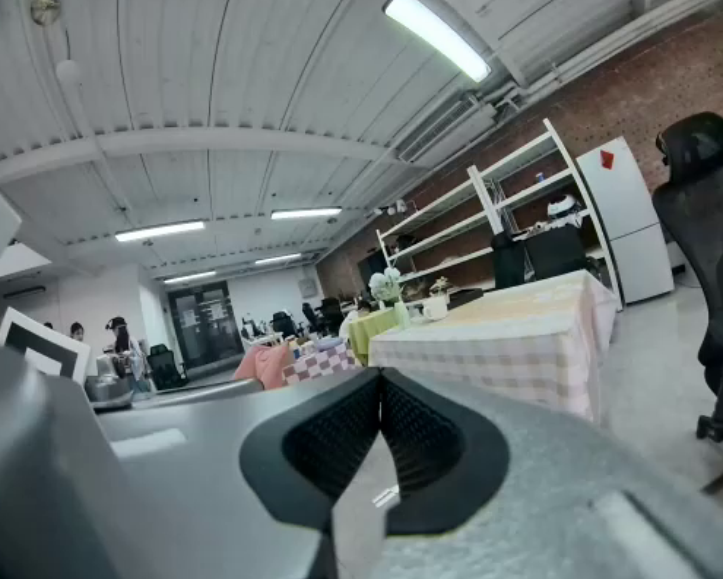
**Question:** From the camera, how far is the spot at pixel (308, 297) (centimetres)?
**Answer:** Approximately 645.7 cm

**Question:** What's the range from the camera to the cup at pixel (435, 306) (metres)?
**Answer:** Approximately 0.894 m

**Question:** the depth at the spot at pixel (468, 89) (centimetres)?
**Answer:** Approximately 141.1 cm

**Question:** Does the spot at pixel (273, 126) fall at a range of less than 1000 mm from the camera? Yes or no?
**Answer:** No

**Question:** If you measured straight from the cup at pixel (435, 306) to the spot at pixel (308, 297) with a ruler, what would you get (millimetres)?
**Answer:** Approximately 5865 mm

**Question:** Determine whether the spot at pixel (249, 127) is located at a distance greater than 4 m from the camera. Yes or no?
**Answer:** No

